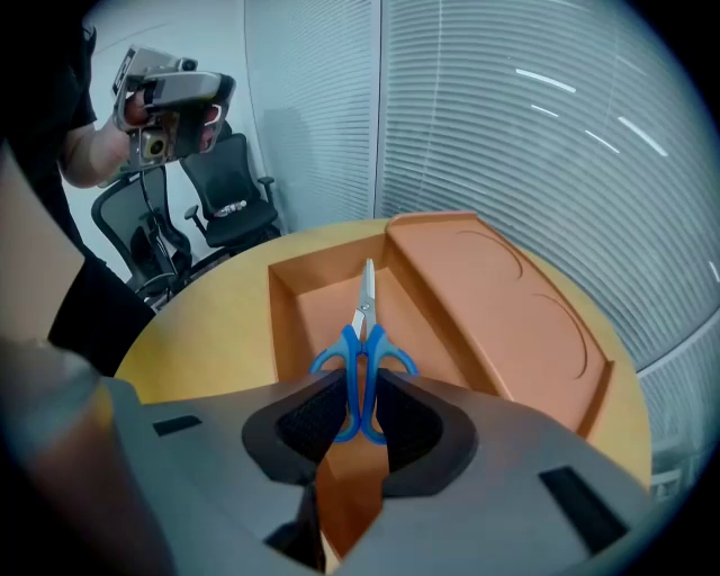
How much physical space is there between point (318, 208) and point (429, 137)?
2.391ft

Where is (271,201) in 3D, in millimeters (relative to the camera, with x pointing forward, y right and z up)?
(1160, -690, 651)

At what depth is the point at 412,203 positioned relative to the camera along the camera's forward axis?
53.3 centimetres

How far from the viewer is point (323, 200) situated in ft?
2.828

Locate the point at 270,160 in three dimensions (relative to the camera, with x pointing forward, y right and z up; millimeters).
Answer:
(1012, -670, 935)

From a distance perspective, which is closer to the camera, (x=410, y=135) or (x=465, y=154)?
(x=465, y=154)

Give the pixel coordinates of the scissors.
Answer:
(362, 349)

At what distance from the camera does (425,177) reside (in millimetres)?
443

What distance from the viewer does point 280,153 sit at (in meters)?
0.872

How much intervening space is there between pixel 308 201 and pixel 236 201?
707mm

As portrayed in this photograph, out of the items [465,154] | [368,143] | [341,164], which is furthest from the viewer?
[341,164]

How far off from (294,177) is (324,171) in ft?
1.122

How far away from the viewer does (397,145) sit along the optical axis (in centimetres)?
43.6

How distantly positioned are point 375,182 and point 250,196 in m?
1.198

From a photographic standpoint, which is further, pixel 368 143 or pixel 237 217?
pixel 237 217

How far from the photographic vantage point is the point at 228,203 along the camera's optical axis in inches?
42.30

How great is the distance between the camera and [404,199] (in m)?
0.548

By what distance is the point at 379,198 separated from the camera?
0.619m
